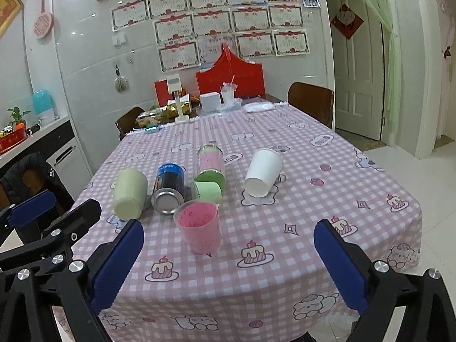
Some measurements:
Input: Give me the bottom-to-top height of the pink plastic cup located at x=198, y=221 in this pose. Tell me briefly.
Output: Its top is 2.6 in up.
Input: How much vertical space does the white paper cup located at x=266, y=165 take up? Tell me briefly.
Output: Its top is 2.6 in up.
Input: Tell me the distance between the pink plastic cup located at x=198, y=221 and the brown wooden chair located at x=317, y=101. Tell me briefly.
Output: Around 35.3 in.
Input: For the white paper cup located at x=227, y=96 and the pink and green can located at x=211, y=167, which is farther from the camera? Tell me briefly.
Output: I think the white paper cup.
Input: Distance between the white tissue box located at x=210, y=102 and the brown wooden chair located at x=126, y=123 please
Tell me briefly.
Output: I get 18.4 in.
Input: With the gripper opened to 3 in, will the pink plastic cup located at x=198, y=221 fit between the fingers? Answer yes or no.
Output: yes
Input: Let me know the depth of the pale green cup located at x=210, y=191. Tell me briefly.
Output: Depth: 15.3 in.
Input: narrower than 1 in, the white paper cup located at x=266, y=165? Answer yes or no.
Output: no
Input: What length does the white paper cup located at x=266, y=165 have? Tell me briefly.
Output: Looks like 4.1 in.
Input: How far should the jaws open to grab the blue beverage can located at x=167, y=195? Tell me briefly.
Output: That'd be about 2.4 in.
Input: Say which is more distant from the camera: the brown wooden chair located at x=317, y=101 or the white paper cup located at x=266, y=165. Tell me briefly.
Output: the brown wooden chair
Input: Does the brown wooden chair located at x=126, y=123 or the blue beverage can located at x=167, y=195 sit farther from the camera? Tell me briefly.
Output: The brown wooden chair, by depth.
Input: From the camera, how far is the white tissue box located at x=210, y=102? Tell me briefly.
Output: It's roughly 44.0 in from the lens.
